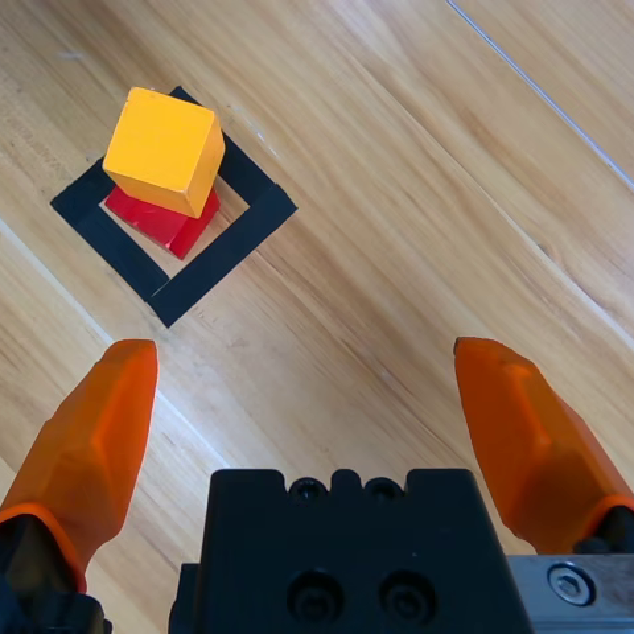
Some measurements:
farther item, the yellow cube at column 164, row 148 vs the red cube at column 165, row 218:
the red cube
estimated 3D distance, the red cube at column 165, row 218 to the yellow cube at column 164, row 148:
5 cm
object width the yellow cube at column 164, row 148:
5 cm
